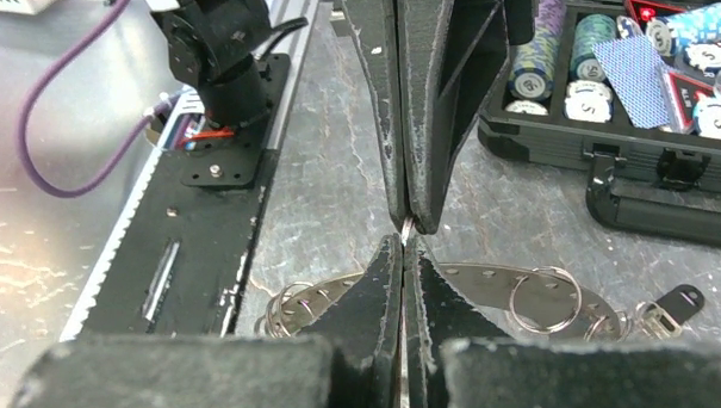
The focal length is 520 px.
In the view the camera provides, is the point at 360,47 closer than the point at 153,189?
Yes

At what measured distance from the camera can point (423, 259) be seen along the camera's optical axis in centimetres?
12.2

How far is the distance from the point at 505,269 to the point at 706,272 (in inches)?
5.94

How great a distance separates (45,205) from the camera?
19.98 inches

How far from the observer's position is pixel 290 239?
0.45m

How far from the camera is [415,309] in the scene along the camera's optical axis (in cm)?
9.2

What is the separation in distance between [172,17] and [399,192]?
35.2 centimetres

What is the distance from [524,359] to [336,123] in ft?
1.66

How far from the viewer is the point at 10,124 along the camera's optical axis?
1.950 feet

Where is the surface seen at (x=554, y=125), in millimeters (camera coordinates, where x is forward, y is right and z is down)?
(403, 158, -63)

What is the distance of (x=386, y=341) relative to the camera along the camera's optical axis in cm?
7.7

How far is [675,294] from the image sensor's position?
0.36 m

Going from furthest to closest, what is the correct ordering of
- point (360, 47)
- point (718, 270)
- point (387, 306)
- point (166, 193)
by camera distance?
point (166, 193)
point (718, 270)
point (360, 47)
point (387, 306)

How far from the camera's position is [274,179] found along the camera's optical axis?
49.1 centimetres

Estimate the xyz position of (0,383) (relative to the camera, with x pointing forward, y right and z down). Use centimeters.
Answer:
(39.9, -25.7, 12.9)

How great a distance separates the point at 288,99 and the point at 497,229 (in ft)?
0.89

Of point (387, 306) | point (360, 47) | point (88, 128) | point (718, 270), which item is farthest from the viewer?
point (88, 128)

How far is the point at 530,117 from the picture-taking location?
41.4 centimetres

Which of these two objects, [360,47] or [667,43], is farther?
[667,43]

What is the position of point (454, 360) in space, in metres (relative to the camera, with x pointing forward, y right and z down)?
(0.034, 0.006, 0.010)

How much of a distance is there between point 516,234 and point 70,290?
1.197 ft

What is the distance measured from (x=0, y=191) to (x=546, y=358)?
2.005ft

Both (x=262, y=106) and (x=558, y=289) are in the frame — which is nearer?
(x=558, y=289)
